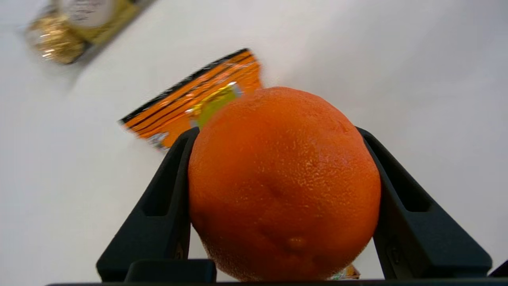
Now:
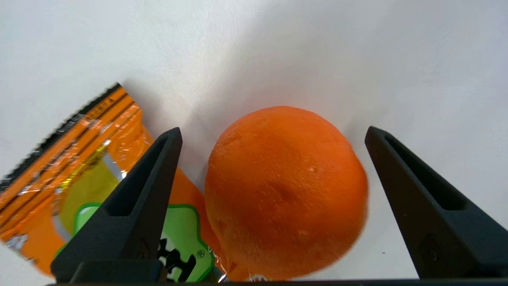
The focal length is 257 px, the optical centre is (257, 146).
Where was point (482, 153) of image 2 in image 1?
[487, 148]
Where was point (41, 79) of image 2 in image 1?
[193, 38]
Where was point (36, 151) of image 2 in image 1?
[189, 77]
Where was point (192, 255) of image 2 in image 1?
hidden
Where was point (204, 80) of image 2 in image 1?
[300, 57]
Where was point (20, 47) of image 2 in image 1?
[189, 16]
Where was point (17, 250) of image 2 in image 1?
[158, 142]
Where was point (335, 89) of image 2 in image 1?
[386, 80]
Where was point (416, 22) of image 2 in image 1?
[446, 44]
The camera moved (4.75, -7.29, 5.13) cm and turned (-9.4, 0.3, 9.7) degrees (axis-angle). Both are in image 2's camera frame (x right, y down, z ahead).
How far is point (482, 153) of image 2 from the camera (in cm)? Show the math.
Match in image 1: (487, 148)
Lens distortion: small
Corrected for the turn = (487, 148) rotated by (9.4, -0.3, -9.7) degrees = (484, 66)
Shift in y = 66 - 153 = -87 px
Pixels from centre = 66 - 146 = -80 px
Depth = (focal length · move down - pixels from centre · move ahead) / shift = (257 · (-7.29) - (-80) · 5.13) / (-87) = (-1873.53 - (-410.4)) / (-87) = -1463.13 / (-87) = 16.8 cm
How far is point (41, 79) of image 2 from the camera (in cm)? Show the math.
Match in image 1: (193, 38)
Lens distortion: small
Corrected for the turn = (193, 38) rotated by (9.4, -0.3, -9.7) degrees = (164, -2)
Shift in x = 164 - 41 = 123 px
Pixels from centre = 164 - 257 = -93 px
Depth = (focal length · move right - pixels from centre · move ahead) / shift = (257 · 4.75 - (-93) · 5.13) / 123 = (1220.75 - (-477.09)) / 123 = 1697.84 / 123 = 13.8 cm
